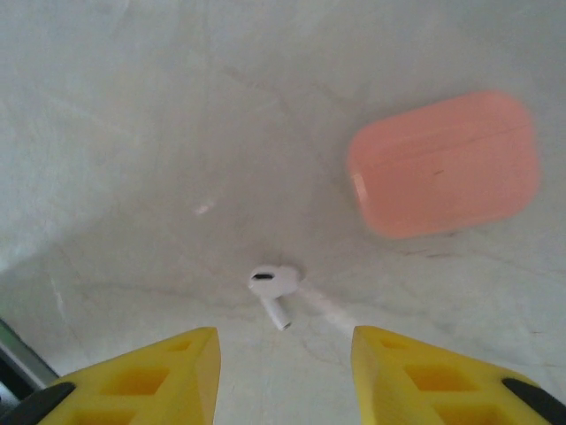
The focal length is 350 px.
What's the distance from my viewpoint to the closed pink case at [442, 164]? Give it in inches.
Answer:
4.6 in
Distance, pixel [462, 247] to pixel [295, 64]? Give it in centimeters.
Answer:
10.0 cm
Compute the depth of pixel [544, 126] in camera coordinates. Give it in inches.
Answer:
4.8 in
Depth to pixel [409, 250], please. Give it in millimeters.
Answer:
145 mm
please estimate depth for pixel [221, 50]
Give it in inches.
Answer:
5.9 in
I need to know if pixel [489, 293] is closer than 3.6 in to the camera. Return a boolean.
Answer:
false
